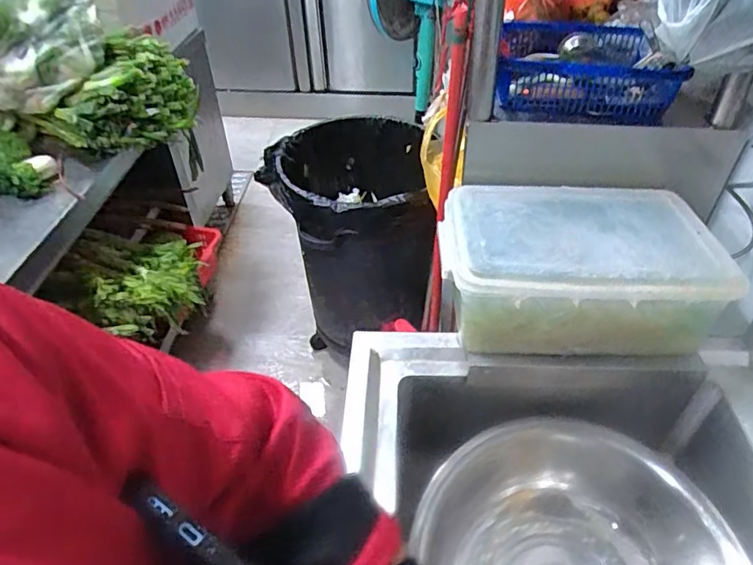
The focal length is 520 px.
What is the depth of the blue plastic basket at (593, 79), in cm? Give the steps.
Opposite edges: (496, 63), (693, 74)
Actual size ≈ 37.9 cm
Apparent size = sqrt((693 - 496)^2 + (74 - 63)^2) = 197 px
Distance = focal length * actual size / apparent size = 520 * 37.9 / 197 = 100.0 cm
